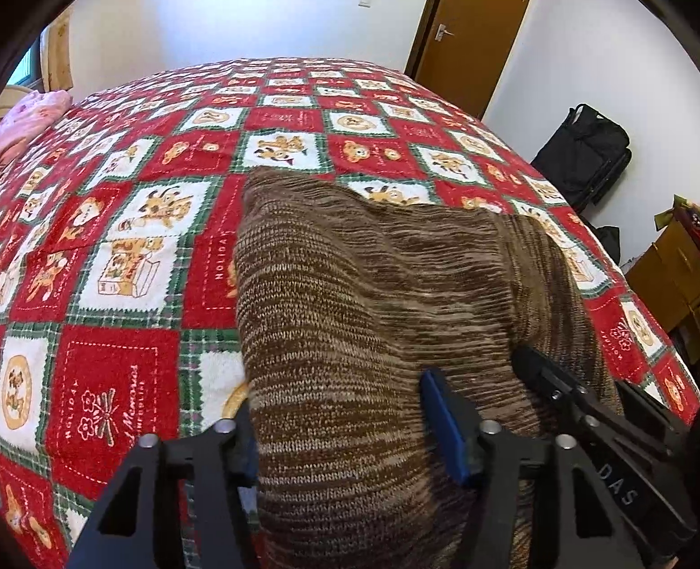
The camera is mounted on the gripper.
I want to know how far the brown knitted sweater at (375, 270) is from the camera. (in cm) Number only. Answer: 12.0
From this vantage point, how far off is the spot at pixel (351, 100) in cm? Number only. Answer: 39.6
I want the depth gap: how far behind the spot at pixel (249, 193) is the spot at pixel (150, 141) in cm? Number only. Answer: 9.5
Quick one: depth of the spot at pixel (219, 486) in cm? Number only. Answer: 4.6
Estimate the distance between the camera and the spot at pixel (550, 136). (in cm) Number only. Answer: 143.7
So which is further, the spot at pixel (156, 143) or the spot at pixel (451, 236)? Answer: spot at pixel (156, 143)
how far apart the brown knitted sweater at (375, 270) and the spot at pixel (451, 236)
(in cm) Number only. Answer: 5.6
